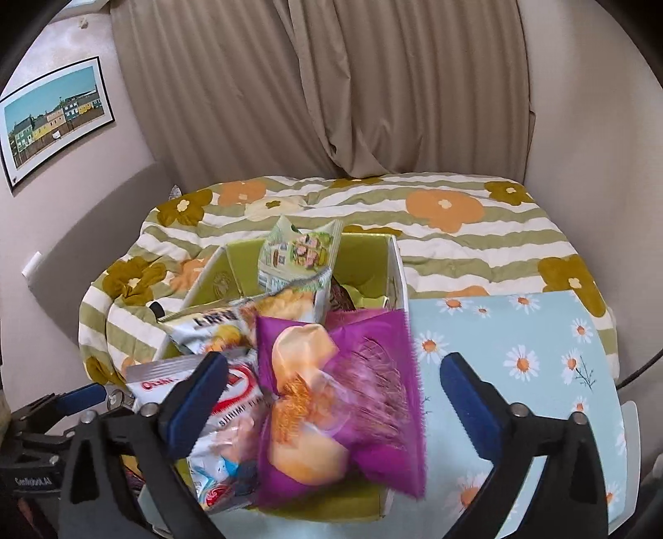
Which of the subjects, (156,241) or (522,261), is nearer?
(522,261)

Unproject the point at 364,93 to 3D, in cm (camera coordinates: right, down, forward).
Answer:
(14.6, -86.1, 91.6)

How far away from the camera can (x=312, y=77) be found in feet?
2.73

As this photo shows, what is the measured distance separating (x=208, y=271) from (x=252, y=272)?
0.07 m

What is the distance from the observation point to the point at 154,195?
1.12 m

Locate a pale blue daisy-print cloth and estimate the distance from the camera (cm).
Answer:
(517, 339), 29.5 cm

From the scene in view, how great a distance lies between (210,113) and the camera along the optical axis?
1.03 meters

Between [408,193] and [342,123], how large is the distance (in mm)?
428

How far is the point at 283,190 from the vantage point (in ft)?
3.91

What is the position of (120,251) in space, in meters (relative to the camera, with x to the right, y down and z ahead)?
(-1.002, -0.152, 0.884)

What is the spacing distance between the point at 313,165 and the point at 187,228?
0.73 m

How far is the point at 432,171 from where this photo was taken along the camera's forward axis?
3.905ft

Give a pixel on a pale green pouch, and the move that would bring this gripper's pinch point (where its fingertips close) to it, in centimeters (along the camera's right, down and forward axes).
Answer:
(298, 253), offset (-3.6, -6.8, 13.4)

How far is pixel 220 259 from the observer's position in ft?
1.15

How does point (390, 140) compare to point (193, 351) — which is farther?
point (390, 140)

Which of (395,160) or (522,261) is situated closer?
(522,261)

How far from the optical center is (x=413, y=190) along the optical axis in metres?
0.92

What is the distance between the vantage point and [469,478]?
0.618 feet

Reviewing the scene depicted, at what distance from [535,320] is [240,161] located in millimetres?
1482
